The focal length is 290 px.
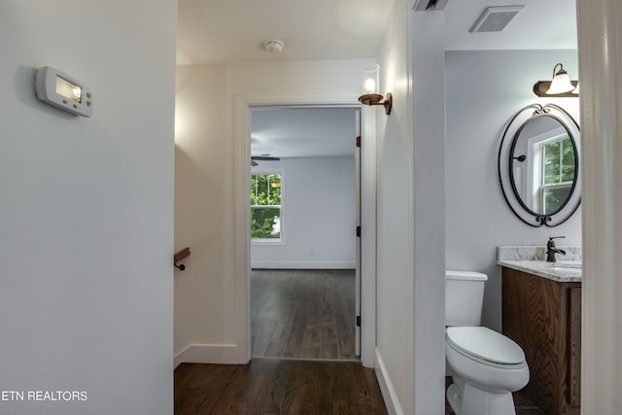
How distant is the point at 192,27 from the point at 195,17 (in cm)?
12

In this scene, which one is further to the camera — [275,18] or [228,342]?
[228,342]

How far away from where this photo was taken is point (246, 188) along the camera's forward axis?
7.52 feet

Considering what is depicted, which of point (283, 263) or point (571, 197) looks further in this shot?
point (283, 263)

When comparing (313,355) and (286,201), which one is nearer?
(313,355)

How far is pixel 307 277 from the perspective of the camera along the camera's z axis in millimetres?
5570

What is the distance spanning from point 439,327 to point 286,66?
6.91 ft

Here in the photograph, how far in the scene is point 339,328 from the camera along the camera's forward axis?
301cm

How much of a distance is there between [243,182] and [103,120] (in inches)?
56.2

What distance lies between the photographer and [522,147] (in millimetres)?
2104

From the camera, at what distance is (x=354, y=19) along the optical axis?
1.80 metres

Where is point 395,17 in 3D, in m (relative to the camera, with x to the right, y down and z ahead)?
(0.48, -1.08, 1.62)

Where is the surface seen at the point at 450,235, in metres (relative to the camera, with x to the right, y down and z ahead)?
(1.04, 0.21, 2.12)

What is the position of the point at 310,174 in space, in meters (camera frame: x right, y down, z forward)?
(-0.01, -0.73, 6.33)

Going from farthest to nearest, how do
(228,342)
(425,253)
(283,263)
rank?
1. (283,263)
2. (228,342)
3. (425,253)

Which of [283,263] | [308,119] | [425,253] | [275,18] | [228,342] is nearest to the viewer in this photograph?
[425,253]

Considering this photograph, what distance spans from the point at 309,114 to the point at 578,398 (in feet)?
10.6

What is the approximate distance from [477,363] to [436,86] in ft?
4.40

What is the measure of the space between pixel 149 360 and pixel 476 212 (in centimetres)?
218

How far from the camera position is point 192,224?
90.9 inches

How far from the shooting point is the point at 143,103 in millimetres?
1041

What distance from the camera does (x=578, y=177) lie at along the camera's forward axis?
6.79 feet

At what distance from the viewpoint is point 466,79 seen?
2.12 meters
